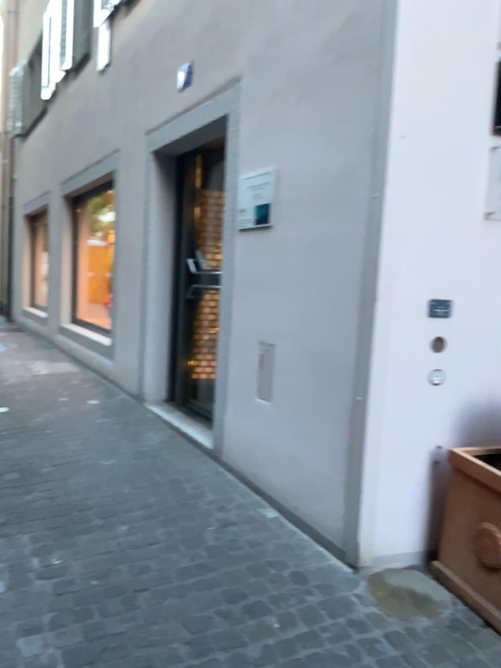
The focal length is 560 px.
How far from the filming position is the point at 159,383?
15.6 feet

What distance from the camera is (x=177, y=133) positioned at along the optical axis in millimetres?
4164

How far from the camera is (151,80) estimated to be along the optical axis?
4.66 m

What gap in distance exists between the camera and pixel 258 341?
123 inches

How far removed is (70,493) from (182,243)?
230 centimetres

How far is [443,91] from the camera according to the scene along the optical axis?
223cm

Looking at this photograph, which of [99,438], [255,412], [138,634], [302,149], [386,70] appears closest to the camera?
[138,634]

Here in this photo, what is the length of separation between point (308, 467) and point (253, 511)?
1.30ft

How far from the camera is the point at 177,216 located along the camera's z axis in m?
4.59

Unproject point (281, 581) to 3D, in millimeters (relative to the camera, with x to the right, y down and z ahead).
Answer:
(129, 1019, 2238)

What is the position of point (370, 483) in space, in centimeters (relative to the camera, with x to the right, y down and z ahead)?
(50, 64, 231)

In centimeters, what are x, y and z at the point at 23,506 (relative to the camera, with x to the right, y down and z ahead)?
(-111, 88, 276)

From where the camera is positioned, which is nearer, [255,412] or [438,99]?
[438,99]

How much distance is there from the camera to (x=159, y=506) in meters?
2.82

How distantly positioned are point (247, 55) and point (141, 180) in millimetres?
1836

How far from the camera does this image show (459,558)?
2240 mm

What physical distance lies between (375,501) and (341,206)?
1267 mm

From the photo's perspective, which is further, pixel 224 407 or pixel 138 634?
pixel 224 407

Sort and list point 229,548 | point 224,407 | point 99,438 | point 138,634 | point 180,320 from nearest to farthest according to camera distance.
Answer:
1. point 138,634
2. point 229,548
3. point 224,407
4. point 99,438
5. point 180,320

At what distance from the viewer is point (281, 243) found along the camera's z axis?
2910 mm

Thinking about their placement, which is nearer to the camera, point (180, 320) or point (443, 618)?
point (443, 618)

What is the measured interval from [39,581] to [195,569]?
0.61 m

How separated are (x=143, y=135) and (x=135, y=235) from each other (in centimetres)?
84
